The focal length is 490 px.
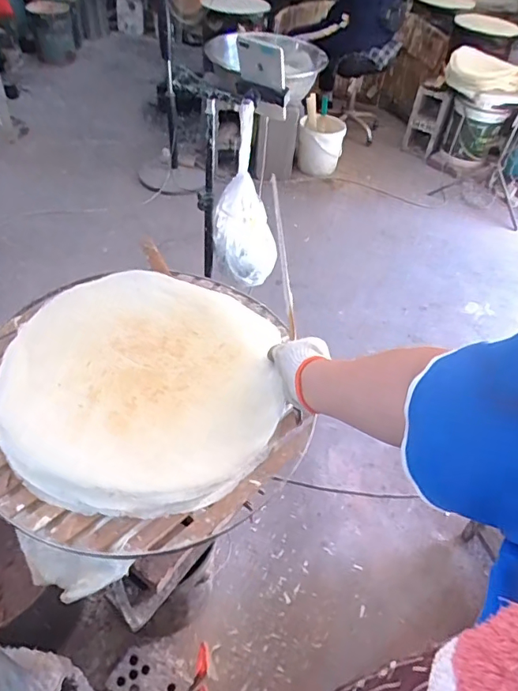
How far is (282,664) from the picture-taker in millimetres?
1202

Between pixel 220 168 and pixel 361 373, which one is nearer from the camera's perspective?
pixel 361 373

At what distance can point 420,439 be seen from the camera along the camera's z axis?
356 mm

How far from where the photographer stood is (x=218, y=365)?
0.711m

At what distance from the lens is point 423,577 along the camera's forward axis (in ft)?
4.443

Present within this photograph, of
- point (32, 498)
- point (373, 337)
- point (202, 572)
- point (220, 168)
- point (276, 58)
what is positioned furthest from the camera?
point (220, 168)

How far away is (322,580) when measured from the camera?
1.340m

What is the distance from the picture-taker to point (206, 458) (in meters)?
0.604

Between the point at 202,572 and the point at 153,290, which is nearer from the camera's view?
the point at 153,290

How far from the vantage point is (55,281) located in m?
2.153

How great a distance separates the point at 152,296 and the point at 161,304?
0.074ft

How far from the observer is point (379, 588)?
1.336 metres

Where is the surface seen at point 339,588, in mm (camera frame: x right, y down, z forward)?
(219, 657, 1331)

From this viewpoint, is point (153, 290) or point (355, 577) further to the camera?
point (355, 577)

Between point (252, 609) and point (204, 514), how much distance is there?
856 millimetres

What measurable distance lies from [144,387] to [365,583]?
1.001 meters

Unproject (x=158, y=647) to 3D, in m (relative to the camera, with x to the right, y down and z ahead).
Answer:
(-0.242, 0.725, 1.180)

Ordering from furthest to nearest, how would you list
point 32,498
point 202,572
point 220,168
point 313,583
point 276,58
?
point 220,168
point 313,583
point 202,572
point 276,58
point 32,498

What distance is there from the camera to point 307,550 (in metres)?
1.393

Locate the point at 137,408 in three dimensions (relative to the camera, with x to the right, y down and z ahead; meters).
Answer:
(-0.159, 0.082, 0.646)

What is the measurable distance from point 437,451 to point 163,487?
13.27 inches

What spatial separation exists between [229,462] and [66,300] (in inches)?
14.05

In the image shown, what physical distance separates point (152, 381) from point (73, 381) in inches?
4.04
